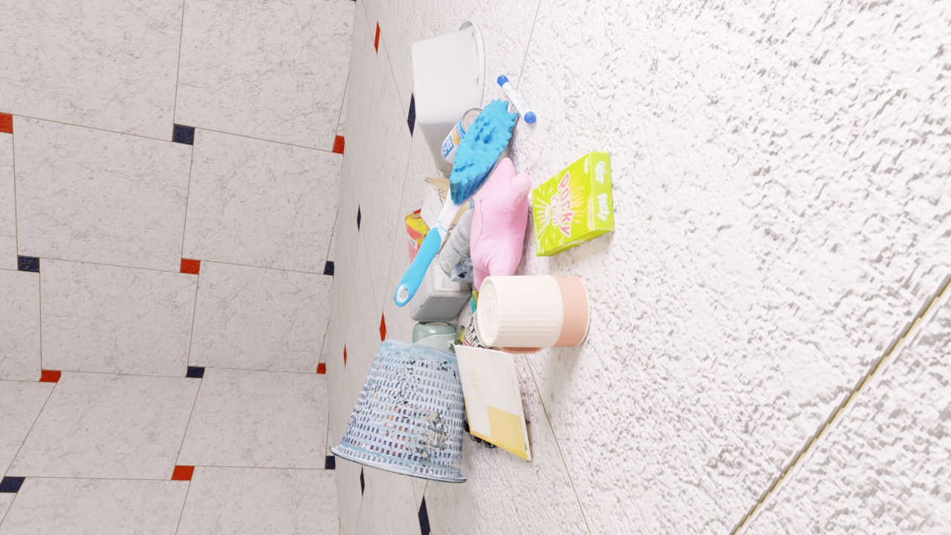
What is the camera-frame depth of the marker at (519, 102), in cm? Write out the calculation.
Edge pixels: (498, 76), (534, 123)
True size parallel to the image plane ≈ 8.2 cm
Size in pixels = sqrt((534 - 498)^2 + (123 - 76)^2) = 59 px
Focal length ≈ 680 px
Depth = focal length * true size / size in pixels = 680 * 8.2 / 59 = 94.5 cm
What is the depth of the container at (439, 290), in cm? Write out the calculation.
Edge pixels: (448, 276), (414, 321)
True size parallel to the image plane ≈ 10.0 cm
Size in pixels = sqrt((448 - 414)^2 + (321 - 276)^2) = 56 px
Depth = focal length * true size / size in pixels = 680 * 10.0 / 56 = 121.4 cm
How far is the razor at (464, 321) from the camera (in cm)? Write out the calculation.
Edge pixels: (473, 290), (467, 344)
True size parallel to the image plane ≈ 9.1 cm
Size in pixels = sqrt((473 - 467)^2 + (344 - 290)^2) = 54 px
Depth = focal length * true size / size in pixels = 680 * 9.1 / 54 = 114.6 cm
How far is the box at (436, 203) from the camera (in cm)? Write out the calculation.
Edge pixels: (428, 177), (429, 229)
True size parallel to the image plane ≈ 9.4 cm
Size in pixels = sqrt((429 - 428)^2 + (229 - 177)^2) = 52 px
Depth = focal length * true size / size in pixels = 680 * 9.4 / 52 = 122.9 cm
